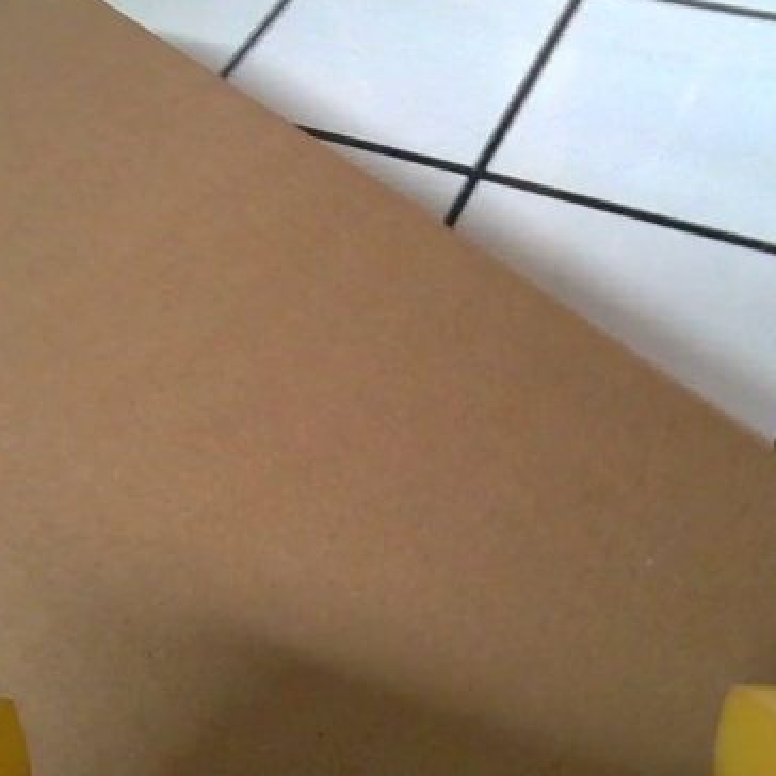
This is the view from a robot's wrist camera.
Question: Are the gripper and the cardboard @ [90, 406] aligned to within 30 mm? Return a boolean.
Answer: False

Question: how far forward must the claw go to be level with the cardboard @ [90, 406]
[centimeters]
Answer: The approach-axis offset between the TCP and the cardboard @ [90, 406] is 7.9 cm.

